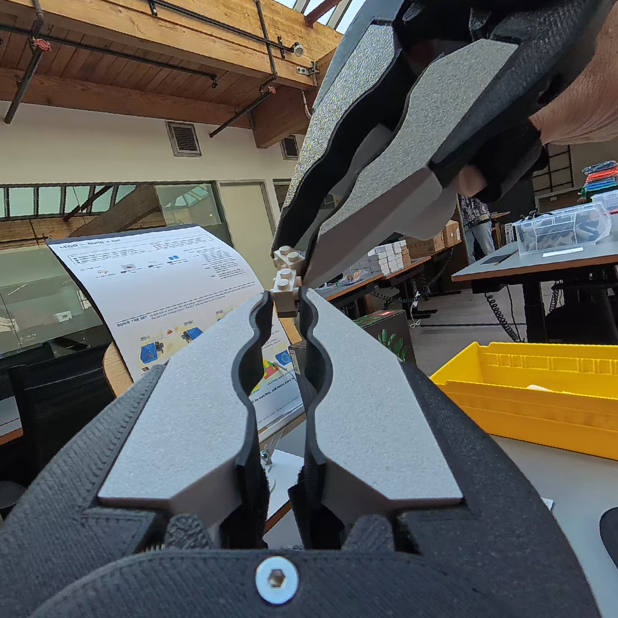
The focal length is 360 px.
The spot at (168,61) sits 4.0 meters from the camera.
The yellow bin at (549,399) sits 0.6 meters from the camera.
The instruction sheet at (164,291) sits 0.6 meters from the camera.
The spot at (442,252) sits 4.8 meters from the camera.
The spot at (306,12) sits 5.1 meters from the camera.
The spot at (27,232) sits 3.8 meters from the camera.
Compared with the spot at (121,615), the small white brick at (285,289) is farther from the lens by 0.1 meters.
